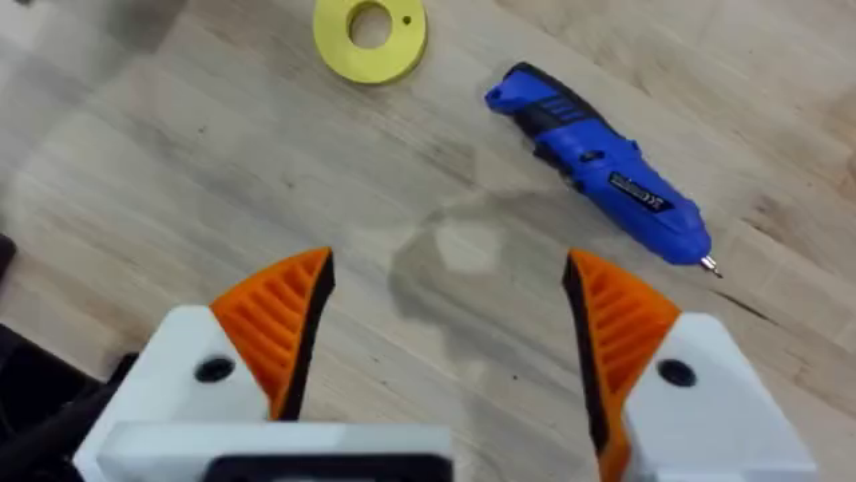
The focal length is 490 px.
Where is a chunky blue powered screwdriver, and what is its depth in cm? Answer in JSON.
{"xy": [595, 158], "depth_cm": 36.1}
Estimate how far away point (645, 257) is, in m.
0.403
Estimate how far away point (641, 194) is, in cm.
35.4
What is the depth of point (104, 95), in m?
0.413
